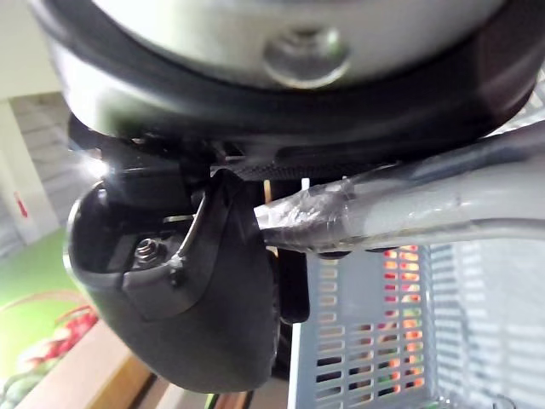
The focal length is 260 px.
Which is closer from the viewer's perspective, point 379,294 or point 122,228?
point 122,228

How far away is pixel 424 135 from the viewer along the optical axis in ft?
0.183

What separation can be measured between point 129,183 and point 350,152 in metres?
0.052

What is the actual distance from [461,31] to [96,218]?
84 millimetres

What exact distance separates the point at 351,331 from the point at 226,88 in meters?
0.263

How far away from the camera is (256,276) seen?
0.073 metres

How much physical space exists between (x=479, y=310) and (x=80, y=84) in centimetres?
33.2

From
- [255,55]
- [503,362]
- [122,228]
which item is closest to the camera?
[255,55]

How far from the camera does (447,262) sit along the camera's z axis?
27.7 cm

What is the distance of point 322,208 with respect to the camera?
7.9cm

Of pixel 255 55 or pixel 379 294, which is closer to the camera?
pixel 255 55

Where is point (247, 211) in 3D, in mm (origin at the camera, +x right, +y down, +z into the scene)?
(-8, 1, 71)

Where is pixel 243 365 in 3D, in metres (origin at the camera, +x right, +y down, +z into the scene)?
(-0.010, 0.044, 0.073)

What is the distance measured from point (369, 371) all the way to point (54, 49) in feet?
1.030

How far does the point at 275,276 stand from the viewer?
0.318 feet

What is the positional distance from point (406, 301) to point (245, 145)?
11.69 inches

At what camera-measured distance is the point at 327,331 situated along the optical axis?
0.241m

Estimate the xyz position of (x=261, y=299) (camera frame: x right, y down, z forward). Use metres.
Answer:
(-0.005, 0.026, 0.075)

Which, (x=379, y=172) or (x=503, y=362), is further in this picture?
(x=503, y=362)

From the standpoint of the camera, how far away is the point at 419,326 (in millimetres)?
288

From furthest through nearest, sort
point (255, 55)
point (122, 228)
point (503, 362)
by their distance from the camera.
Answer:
point (503, 362) > point (122, 228) > point (255, 55)

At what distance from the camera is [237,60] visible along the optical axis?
4.4cm

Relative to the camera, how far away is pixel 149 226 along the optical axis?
63mm
